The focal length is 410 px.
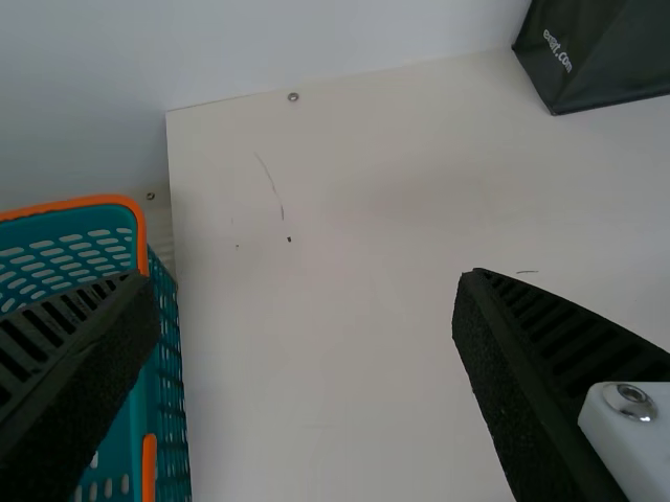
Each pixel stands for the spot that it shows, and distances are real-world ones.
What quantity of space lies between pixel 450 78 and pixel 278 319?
0.390m

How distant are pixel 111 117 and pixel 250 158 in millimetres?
193

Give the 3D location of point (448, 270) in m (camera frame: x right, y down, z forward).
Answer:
(0.121, 0.027, 0.434)

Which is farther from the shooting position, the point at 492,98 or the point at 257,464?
the point at 492,98

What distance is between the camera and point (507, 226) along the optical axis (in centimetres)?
45.4

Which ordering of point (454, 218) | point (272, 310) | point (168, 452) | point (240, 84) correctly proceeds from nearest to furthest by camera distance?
point (168, 452) → point (272, 310) → point (454, 218) → point (240, 84)

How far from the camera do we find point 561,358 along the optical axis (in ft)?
0.260

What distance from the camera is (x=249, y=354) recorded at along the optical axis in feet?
1.331

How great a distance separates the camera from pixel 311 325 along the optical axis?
415mm

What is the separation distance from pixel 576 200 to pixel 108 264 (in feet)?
1.907

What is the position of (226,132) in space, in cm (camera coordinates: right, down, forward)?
(-13.9, -14.4, 52.2)

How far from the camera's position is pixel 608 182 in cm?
47.2

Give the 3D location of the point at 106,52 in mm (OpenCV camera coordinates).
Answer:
(-253, -212, 447)

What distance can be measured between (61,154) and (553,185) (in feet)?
2.084

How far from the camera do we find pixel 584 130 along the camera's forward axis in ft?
1.655

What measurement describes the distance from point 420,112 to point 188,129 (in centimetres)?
29.9

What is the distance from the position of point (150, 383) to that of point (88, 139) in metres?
0.361

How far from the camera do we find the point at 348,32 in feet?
1.634

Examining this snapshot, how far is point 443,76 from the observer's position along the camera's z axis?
0.550 m

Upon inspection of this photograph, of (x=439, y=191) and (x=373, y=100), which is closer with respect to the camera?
(x=439, y=191)

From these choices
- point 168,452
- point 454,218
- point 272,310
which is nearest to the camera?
point 168,452

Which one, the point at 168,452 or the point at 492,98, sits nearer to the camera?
the point at 168,452

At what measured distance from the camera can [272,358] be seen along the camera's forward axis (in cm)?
40.3
